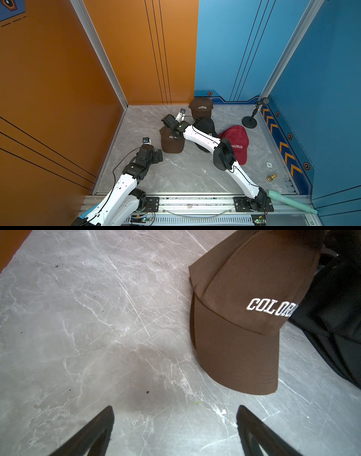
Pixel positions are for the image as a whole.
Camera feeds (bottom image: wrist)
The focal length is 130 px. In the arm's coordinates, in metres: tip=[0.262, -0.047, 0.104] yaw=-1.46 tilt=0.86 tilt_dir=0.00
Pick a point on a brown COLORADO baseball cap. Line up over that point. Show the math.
Brown COLORADO baseball cap: at (243, 318)
Going straight down, the gripper lands at: (168, 404)
Gap right in the image ≈ 0.101 m
Gap up in the image ≈ 0.105 m
Image right, in the arm's axes = (cos(yaw), sin(yaw)) = (cos(-1.46), sin(-1.46)) = (0.111, -0.994)
Image up, in the arm's axes = (-sin(yaw), cos(yaw)) = (0.994, 0.111)
Move = gap right × image right + gap up × image up = 0.101 × (0.111, -0.994) + 0.105 × (0.994, 0.111) = (0.116, -0.089) m
Target = tip + move = (0.262, -0.047) + (0.116, -0.089) = (0.378, -0.136) m
Distance to move = √(0.116² + (-0.089)²) = 0.146 m
Lined up before the move (within 0.02 m)? 0.146 ≥ 0.02, so no
